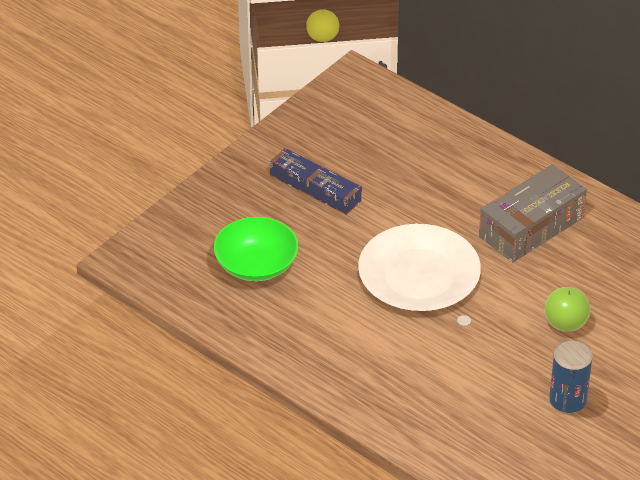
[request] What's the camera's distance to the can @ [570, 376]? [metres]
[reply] Looks like 3.89m.
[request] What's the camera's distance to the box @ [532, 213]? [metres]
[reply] Looks like 4.20m.
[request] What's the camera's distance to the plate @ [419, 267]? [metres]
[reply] Looks like 4.21m.
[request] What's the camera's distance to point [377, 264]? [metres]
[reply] Looks like 4.21m.
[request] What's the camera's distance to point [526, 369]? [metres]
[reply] Looks like 4.03m.
